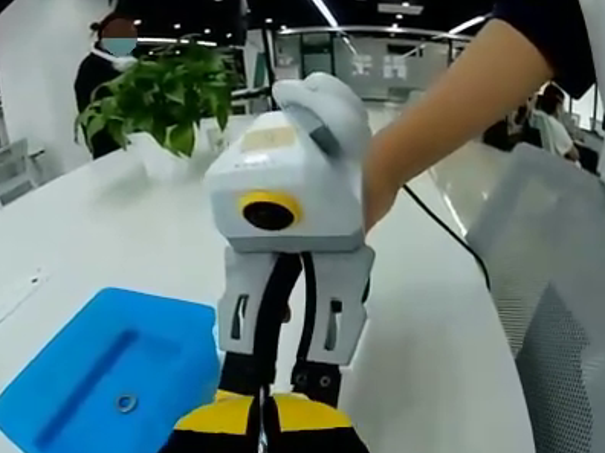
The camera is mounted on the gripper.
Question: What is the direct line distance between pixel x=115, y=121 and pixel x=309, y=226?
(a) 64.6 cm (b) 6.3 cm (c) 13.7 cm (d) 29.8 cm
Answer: a

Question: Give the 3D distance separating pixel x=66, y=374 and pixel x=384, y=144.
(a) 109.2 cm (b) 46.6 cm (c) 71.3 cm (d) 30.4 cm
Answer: d

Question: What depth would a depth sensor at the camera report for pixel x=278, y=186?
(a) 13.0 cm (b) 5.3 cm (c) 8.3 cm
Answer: a

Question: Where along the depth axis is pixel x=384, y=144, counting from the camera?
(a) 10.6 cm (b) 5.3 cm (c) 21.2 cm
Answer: c

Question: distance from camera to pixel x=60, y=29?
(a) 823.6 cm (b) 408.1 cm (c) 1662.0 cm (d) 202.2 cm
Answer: d

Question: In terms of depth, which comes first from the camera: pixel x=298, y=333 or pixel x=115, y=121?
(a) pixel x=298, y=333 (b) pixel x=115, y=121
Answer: a

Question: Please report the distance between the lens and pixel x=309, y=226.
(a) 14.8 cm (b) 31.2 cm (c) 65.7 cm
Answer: a

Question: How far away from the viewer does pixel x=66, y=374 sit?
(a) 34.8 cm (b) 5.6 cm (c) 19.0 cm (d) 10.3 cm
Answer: c

